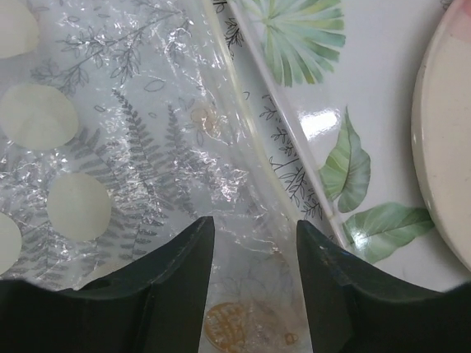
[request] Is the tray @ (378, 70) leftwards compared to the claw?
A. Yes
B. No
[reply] B
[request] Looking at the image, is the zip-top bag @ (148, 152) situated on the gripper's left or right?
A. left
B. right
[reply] A
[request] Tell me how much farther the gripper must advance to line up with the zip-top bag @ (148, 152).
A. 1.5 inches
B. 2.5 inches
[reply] A
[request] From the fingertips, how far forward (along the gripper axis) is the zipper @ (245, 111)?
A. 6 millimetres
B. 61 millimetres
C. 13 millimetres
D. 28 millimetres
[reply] B
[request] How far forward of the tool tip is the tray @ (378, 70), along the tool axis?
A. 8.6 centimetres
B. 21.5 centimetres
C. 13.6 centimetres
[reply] A
